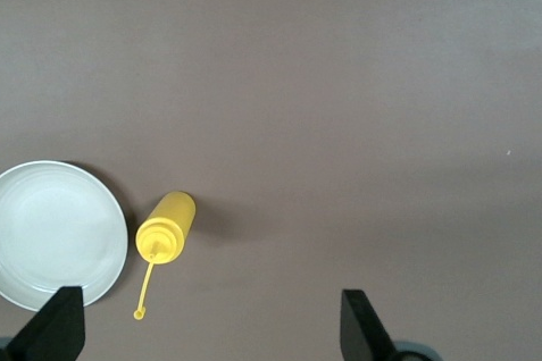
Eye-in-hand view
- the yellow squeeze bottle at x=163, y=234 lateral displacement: left: 7 cm
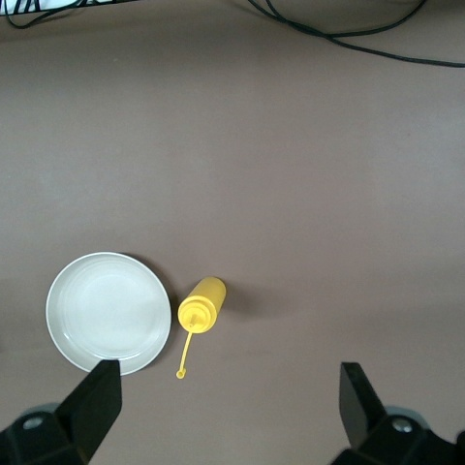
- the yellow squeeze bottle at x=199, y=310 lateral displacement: left: 6 cm
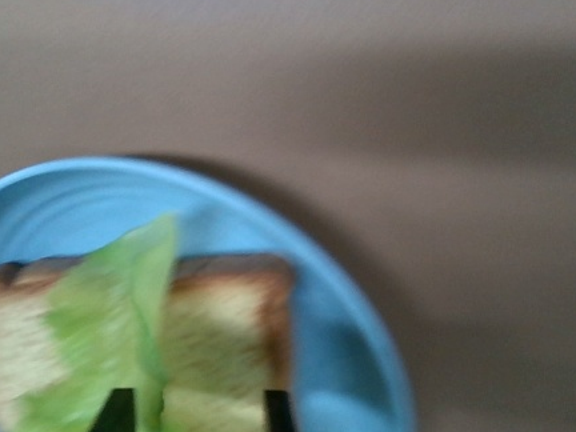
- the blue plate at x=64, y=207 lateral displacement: left: 5 cm
